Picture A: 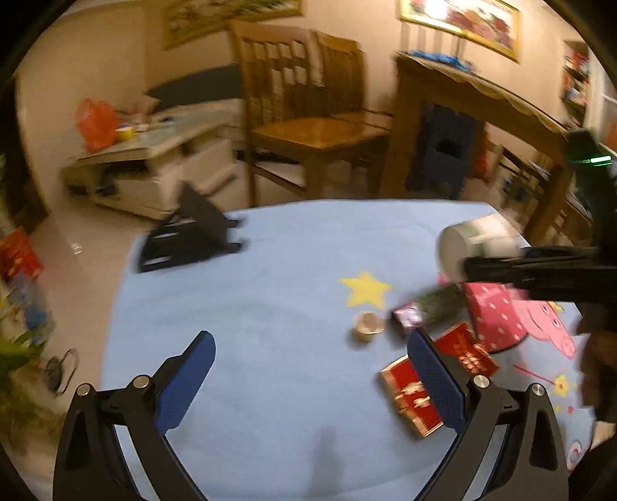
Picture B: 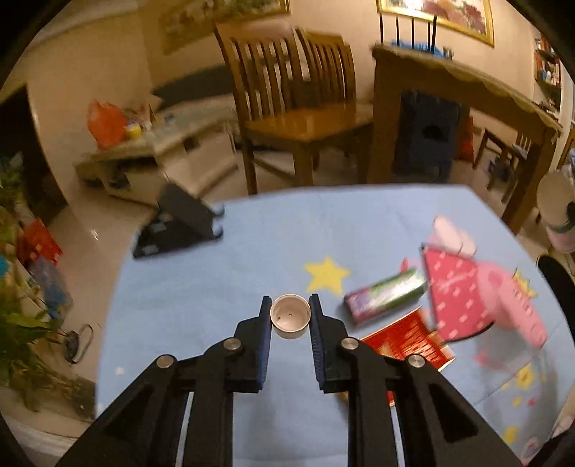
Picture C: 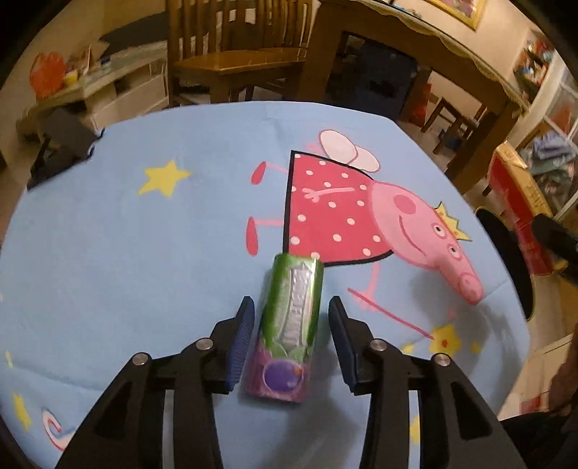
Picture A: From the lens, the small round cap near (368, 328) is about 183 millimetres away.
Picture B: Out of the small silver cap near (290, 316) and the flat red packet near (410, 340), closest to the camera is the small silver cap.
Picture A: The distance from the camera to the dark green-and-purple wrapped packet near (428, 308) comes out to 190 millimetres.
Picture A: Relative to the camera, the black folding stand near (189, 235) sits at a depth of 259 millimetres.
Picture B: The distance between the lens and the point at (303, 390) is 151 millimetres.
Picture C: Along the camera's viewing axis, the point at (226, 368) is 69 millimetres out.
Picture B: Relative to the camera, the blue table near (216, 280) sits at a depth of 235 millimetres.
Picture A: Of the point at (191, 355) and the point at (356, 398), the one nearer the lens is the point at (191, 355).
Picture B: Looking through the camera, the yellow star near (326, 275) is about 230 millimetres away.
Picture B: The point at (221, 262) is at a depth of 254 millimetres.
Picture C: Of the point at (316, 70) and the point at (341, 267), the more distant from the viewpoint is the point at (316, 70).
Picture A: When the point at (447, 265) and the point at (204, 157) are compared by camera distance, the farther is the point at (204, 157).
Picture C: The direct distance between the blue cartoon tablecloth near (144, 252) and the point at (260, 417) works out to 137 millimetres.
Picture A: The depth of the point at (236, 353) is 178 millimetres.
